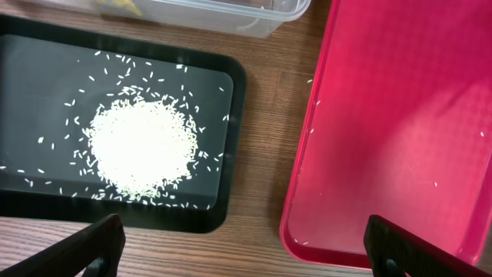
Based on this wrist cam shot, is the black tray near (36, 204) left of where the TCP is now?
Yes
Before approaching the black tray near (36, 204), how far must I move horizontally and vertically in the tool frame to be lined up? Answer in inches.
Aligning the claw with the black tray near (36, 204) in the gripper frame takes 9.0 inches to the left and 4.3 inches down.
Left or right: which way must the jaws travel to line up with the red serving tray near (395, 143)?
It's right for the red serving tray near (395, 143).
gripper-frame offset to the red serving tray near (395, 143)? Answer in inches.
In the end effector's own frame, reaching the red serving tray near (395, 143) takes a move of 7.7 inches to the right, 3.0 inches down and 8.7 inches forward.
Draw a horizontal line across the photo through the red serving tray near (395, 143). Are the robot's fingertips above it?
No.
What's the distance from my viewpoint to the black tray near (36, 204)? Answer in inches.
The black tray near (36, 204) sits about 10.6 inches away.
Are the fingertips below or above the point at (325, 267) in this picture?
The fingertips appear above the point at (325, 267) in the picture.
